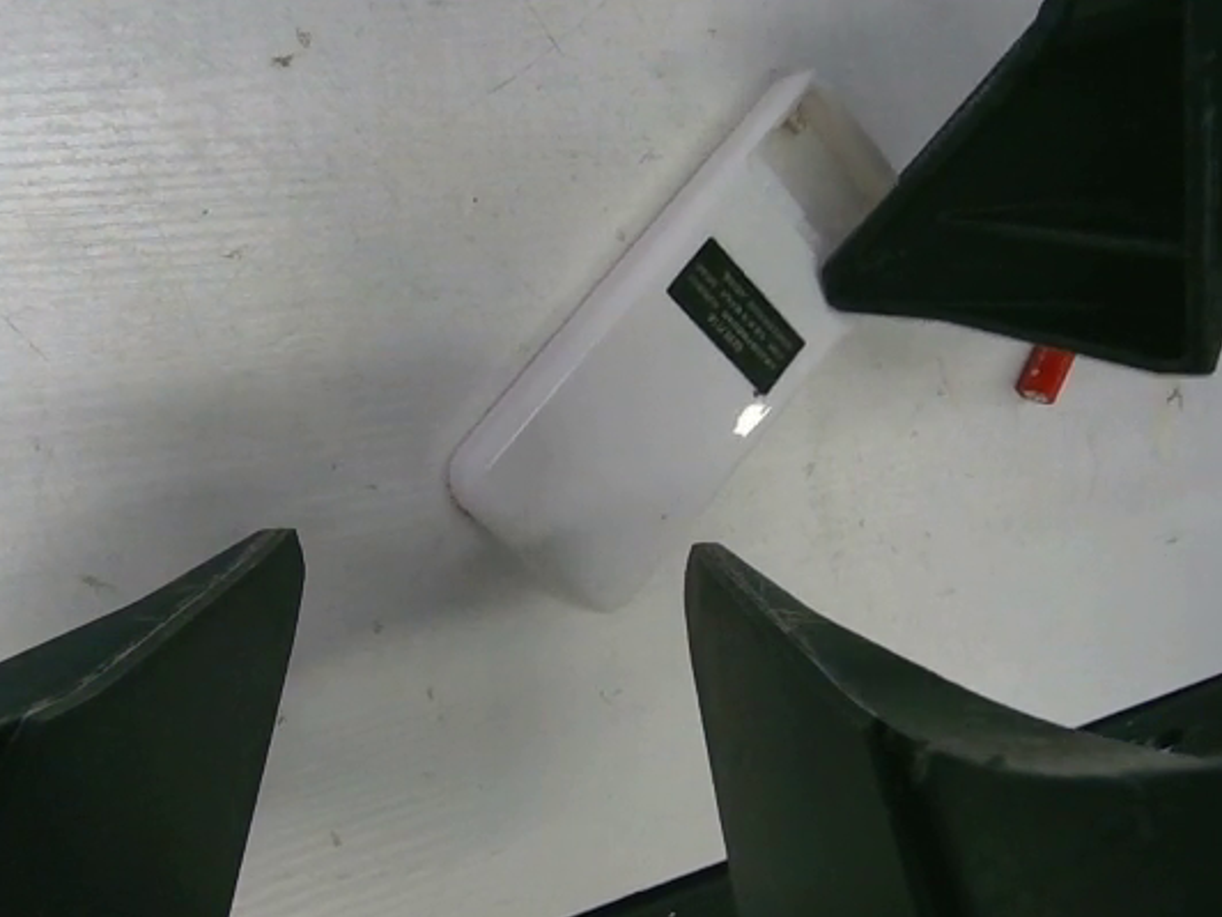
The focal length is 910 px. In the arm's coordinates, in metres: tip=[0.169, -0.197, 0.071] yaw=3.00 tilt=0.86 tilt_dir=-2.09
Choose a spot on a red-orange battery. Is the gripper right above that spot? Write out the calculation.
Red-orange battery: at (1046, 368)
Spot straight below the gripper: (397, 505)
Offset right in the image ≈ 0.191 m
Offset up in the image ≈ 0.031 m
Image right, in the arm's axes = (cos(yaw), sin(yaw)) = (cos(3.00), sin(3.00)) = (-0.990, 0.141)
Image up, in the arm's axes = (-sin(yaw), cos(yaw)) = (-0.141, -0.990)
Move = offset right × image right + offset up × image up = 0.191 × (-0.990, 0.141) + 0.031 × (-0.141, -0.990) = (-0.193, -0.004) m
Goal = tip + move = (0.169, -0.197) + (-0.193, -0.004) = (-0.024, -0.201) m
Distance to move = √((-0.193)² + (-0.004)²) = 0.193 m
Lined up (within 0.02 m)? 0.193 ≥ 0.02, so no
